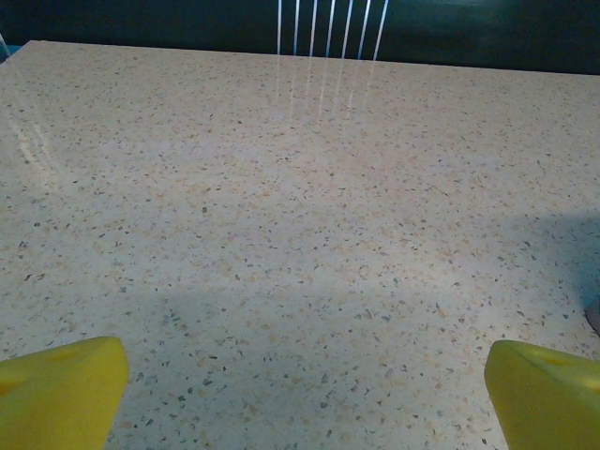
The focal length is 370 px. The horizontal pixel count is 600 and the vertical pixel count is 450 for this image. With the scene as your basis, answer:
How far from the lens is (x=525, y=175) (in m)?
0.286

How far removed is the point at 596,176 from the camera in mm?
292

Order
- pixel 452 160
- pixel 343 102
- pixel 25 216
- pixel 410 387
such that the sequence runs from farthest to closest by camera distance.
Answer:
pixel 343 102, pixel 452 160, pixel 25 216, pixel 410 387

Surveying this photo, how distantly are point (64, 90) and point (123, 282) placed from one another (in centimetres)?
23.3

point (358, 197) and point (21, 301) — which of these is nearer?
point (21, 301)

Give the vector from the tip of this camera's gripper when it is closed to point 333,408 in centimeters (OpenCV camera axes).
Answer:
(1.3, 4.7, 6.8)

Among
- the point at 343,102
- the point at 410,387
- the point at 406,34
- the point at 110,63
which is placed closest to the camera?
the point at 410,387

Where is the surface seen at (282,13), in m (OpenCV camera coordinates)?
(-0.018, -0.222, 0.382)

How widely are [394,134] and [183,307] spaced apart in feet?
0.731

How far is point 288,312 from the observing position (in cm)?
19.1

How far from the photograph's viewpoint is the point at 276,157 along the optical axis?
0.279 m

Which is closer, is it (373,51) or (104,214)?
(104,214)

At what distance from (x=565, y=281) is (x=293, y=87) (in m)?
0.274

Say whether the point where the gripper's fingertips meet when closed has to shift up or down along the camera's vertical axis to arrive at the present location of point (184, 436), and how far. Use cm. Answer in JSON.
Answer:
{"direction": "down", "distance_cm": 5.3}

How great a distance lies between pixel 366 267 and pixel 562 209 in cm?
16.3

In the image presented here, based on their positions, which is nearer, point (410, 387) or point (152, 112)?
point (410, 387)

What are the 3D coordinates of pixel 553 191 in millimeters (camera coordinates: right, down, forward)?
(193, -25, 275)

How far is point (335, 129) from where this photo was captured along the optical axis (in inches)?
12.24

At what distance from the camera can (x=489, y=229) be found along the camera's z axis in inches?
9.57

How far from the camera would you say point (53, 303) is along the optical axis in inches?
7.31

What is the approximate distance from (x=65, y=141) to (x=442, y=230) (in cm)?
28.4

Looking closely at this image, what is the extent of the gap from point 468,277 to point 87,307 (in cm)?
21.1

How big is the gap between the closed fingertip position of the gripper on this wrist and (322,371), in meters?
0.086

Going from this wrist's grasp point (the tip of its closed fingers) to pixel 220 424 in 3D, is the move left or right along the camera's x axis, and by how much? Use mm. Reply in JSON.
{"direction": "left", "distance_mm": 35}

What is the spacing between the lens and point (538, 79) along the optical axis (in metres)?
0.409

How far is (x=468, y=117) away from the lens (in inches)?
13.43

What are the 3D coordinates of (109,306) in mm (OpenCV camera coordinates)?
(-98, 42, 187)
